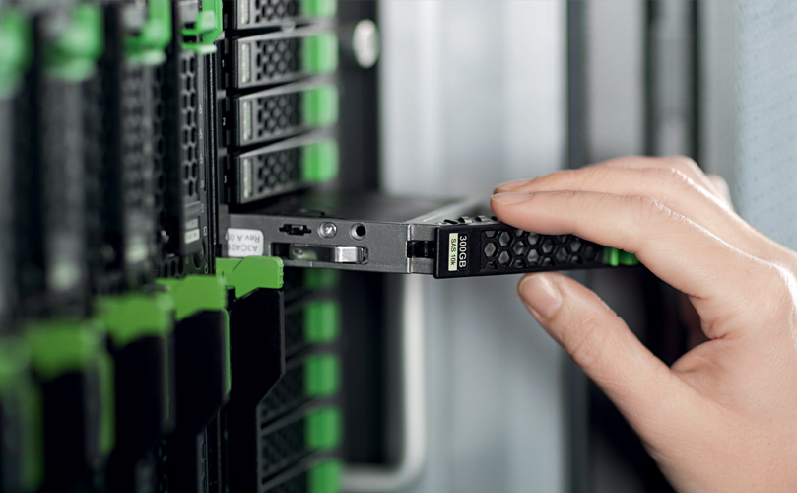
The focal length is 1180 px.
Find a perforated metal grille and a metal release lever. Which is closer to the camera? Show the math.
Perforated metal grille: at (137, 162), depth ≈ 32.4 cm
Metal release lever: at (321, 252), depth ≈ 38.9 cm
Compare the depths: 32.4 < 38.9
Answer: perforated metal grille
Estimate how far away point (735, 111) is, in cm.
50.2
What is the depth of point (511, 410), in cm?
52.6
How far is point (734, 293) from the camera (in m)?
0.40
